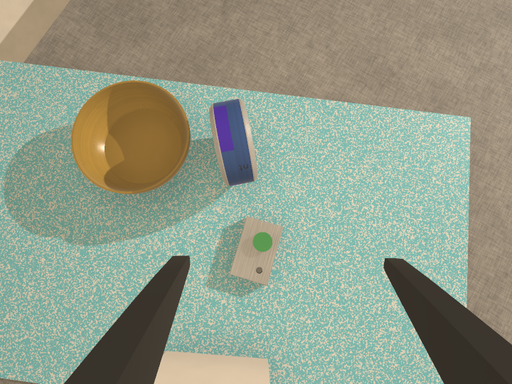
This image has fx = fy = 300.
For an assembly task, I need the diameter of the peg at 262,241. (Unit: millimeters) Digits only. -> 21
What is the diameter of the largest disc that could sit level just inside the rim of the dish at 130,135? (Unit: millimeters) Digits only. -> 118
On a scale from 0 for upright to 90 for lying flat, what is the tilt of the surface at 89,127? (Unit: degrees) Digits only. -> 21
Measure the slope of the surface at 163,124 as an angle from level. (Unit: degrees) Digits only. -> 0
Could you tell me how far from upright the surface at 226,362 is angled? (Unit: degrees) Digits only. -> 0
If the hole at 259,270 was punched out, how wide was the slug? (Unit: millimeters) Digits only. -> 7
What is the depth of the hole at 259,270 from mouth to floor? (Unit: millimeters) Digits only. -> 12
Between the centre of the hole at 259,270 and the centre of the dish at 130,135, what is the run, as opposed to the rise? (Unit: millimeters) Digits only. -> 192
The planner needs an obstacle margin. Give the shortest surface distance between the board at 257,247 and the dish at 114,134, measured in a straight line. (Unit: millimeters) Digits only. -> 87
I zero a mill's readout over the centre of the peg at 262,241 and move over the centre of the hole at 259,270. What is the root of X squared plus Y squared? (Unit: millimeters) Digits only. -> 30
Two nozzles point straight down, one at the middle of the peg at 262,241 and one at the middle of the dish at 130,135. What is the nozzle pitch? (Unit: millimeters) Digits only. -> 175
